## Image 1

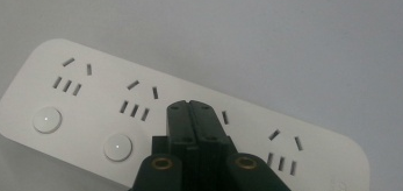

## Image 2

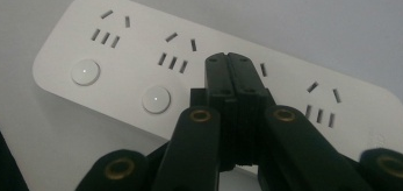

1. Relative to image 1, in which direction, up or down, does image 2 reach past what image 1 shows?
Down
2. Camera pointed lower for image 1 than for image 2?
No
